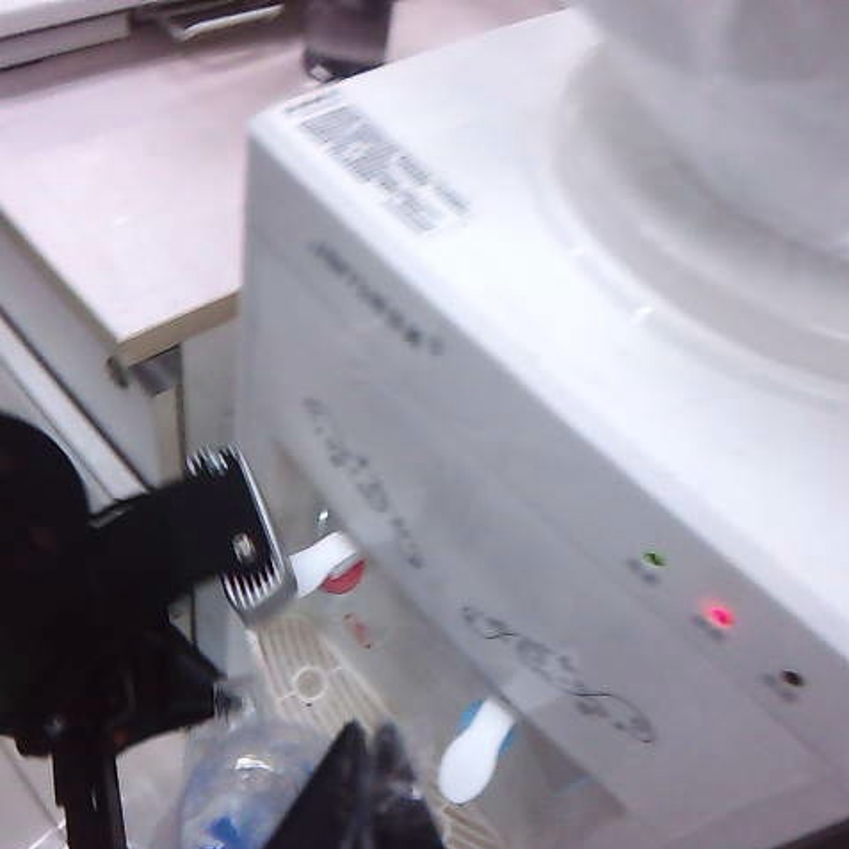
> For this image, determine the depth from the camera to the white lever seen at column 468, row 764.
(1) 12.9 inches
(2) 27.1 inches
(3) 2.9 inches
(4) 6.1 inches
(1)
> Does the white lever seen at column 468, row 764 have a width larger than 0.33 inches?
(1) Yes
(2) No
(1)
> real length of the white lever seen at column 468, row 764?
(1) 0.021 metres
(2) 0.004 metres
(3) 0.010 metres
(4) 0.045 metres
(4)
